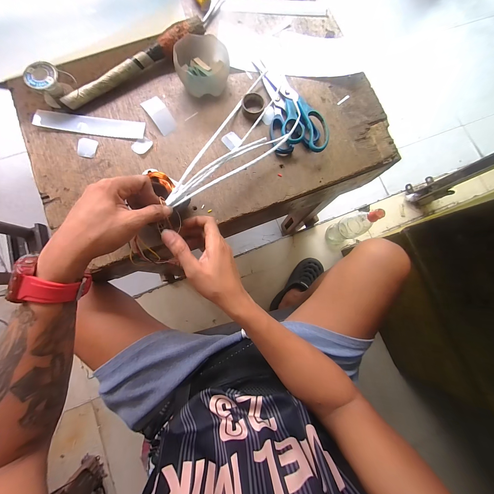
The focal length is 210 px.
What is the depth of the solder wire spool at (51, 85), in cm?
36.2
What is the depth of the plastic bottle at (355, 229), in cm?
74.6
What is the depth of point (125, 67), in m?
0.373
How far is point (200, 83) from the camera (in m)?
0.362
